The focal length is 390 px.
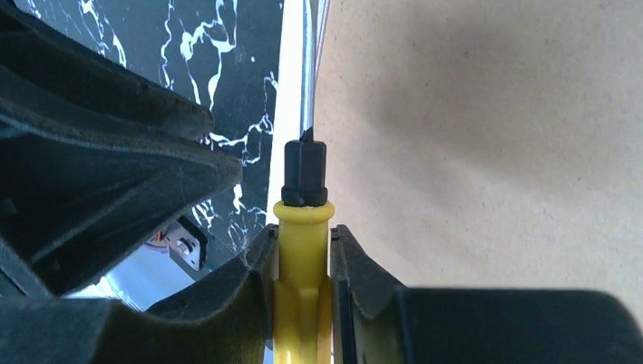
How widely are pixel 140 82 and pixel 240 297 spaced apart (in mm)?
107

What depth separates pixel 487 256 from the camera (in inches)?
7.07

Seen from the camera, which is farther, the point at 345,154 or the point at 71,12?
the point at 71,12

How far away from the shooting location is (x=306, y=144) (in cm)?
11.2

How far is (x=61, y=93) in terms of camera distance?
135mm

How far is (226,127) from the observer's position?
0.890 ft

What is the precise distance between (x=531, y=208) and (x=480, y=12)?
77 mm

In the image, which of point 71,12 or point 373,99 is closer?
point 373,99

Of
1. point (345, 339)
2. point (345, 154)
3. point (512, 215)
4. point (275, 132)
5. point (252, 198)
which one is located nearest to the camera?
point (345, 339)

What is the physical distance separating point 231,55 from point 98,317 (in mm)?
215

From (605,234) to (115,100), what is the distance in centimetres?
18.9

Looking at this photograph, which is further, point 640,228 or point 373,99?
point 373,99

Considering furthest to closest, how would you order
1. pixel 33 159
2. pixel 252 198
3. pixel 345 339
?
pixel 252 198 > pixel 33 159 > pixel 345 339

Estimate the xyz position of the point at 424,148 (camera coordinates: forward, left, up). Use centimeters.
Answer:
(17.0, -4.5, 1.5)

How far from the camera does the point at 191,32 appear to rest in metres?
0.24

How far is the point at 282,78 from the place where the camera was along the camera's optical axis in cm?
19.8

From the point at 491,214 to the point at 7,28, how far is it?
0.603ft

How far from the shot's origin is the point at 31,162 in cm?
10.7

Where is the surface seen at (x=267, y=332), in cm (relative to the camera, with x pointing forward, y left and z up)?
(11.5, 1.6, -4.4)

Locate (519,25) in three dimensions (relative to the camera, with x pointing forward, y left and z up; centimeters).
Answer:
(12.5, -6.3, 5.0)

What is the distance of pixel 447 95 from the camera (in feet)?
0.49

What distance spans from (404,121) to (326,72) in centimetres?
4.3

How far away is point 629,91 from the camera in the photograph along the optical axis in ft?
0.38
